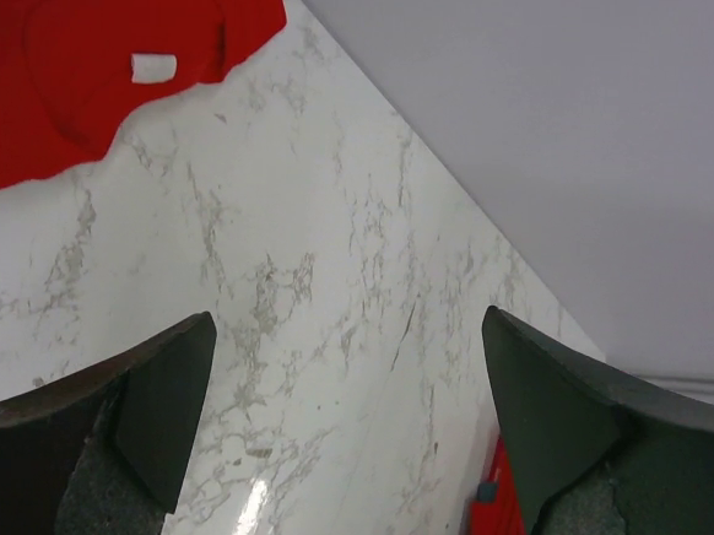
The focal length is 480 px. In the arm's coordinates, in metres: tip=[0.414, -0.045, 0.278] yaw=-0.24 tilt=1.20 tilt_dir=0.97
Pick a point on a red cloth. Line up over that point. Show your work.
Red cloth: pixel (48, 38)
Spot straight below the gripper: (106, 340)
Error right in the picture ≈ -0.068 m
Error up in the picture ≈ 0.154 m
Picture right, in the arm's axes = (cos(yaw), sin(yaw)) = (cos(-0.24), sin(-0.24)) = (0.971, -0.238)
Picture up, in the arm's axes = (-sin(yaw), cos(yaw)) = (0.238, 0.971)
Move = error right · picture right + error up · picture up = -0.068 · (0.971, -0.238) + 0.154 · (0.238, 0.971) = (-0.029, 0.166) m
Target = tip + move = (0.414, -0.045) + (-0.029, 0.166) = (0.385, 0.121) m
Length of the move = √((-0.029)² + 0.166²) = 0.169 m
Lined up before moving (within 0.02 m)? 0.169 ≥ 0.02, so no
